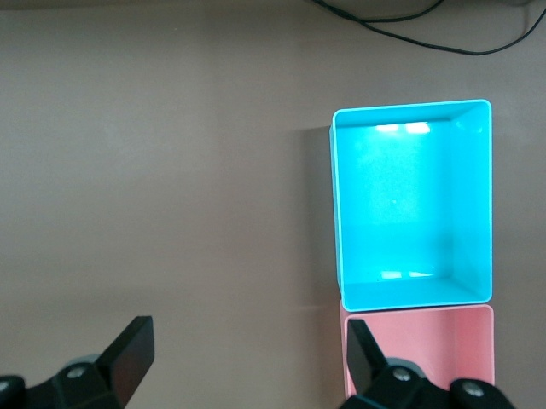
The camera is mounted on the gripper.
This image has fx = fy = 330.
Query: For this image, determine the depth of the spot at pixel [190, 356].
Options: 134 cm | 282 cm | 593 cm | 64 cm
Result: 64 cm
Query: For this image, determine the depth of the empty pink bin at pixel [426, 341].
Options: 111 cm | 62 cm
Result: 62 cm
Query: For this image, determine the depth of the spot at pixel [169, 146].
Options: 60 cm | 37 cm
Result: 60 cm
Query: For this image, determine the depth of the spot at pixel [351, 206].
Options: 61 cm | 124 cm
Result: 61 cm
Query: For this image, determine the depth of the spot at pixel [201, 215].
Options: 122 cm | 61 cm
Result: 61 cm
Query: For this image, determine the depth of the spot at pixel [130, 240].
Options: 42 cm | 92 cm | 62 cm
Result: 62 cm
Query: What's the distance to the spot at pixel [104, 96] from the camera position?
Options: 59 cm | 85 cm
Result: 59 cm
